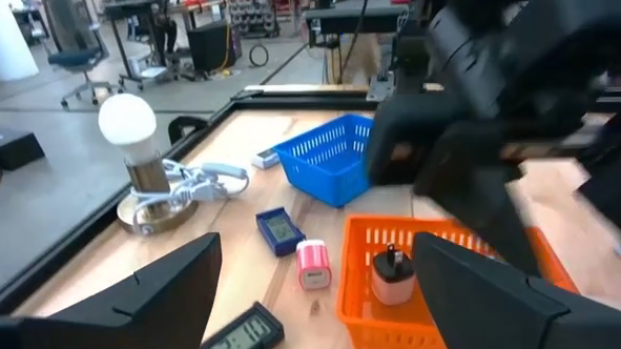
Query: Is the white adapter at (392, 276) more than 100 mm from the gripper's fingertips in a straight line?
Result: yep
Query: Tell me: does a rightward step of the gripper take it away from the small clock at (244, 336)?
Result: yep
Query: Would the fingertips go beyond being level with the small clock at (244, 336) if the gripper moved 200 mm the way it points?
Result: yep
